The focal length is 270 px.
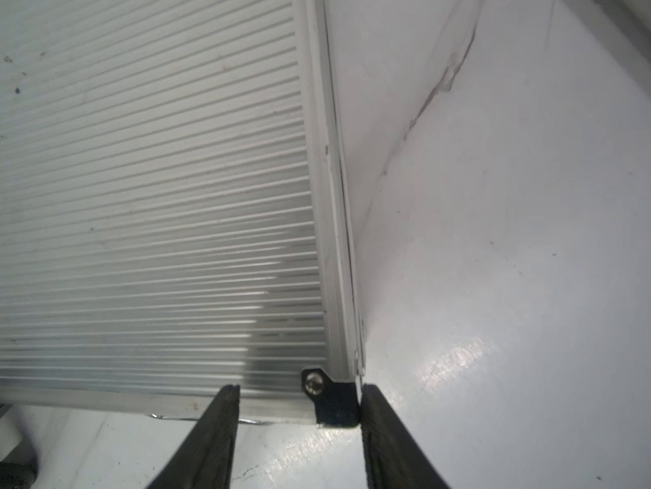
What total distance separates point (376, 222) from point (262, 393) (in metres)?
0.10

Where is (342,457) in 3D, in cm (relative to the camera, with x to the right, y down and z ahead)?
(0.9, 11.6, 16.2)

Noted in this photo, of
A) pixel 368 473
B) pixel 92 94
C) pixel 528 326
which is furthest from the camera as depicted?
pixel 528 326

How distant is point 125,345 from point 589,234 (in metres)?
0.22

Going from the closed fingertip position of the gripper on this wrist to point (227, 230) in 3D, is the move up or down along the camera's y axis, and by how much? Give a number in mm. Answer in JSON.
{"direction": "up", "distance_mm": 56}

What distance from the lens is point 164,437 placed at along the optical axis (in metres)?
0.18

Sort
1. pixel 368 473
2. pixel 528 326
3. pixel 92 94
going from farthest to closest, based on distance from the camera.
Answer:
pixel 528 326, pixel 92 94, pixel 368 473

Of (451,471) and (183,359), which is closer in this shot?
(183,359)

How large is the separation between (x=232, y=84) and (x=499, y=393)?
0.600ft

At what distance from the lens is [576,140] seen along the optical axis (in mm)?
139

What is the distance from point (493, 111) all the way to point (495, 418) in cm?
14.5

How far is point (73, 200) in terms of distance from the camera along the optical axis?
0.12m

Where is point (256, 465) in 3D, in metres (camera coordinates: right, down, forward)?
(-0.044, 0.131, 0.171)

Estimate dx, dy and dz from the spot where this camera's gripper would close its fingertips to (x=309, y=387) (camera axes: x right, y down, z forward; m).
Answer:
(0.002, -0.001, 0.006)

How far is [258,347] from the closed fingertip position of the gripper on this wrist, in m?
0.03

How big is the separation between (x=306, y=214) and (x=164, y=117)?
2.80 inches

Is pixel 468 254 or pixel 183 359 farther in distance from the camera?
pixel 468 254

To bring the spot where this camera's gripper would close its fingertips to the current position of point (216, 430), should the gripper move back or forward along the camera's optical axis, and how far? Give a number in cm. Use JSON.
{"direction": "back", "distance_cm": 2.6}

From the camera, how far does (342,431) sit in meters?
0.16

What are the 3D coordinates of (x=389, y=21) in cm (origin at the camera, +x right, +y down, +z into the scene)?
(3.4, -11.3, 15.2)

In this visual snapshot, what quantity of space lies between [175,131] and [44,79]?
75mm

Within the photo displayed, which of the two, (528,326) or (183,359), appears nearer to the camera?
(183,359)

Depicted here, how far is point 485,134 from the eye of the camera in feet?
0.48

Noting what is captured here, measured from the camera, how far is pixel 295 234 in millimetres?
104

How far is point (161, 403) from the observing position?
0.11m

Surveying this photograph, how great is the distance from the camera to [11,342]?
12.3 cm

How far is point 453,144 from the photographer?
0.486 ft
